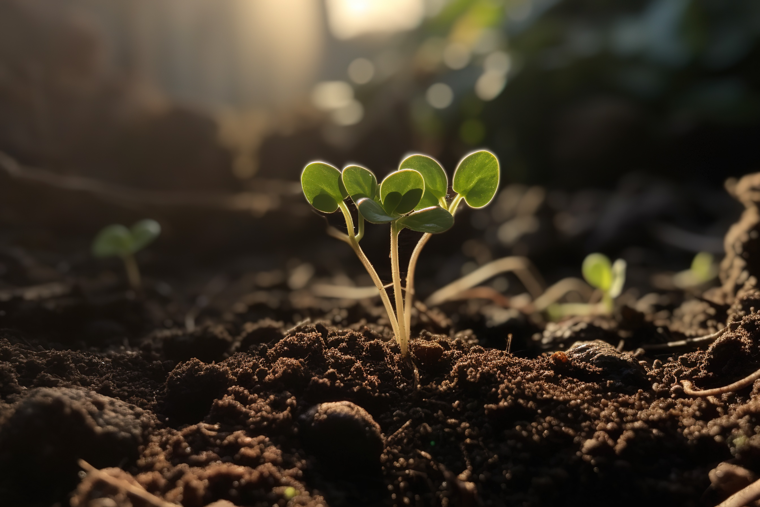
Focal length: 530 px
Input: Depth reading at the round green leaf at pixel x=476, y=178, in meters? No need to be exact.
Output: 0.13
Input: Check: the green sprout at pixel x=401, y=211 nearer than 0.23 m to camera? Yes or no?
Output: yes
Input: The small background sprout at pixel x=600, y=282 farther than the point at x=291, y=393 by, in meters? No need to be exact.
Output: 0.06
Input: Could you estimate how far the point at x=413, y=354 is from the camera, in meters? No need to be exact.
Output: 0.14
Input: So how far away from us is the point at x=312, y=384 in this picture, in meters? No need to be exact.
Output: 0.12
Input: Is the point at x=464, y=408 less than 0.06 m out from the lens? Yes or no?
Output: no
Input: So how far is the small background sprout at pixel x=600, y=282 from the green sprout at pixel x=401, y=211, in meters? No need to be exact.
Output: 0.10
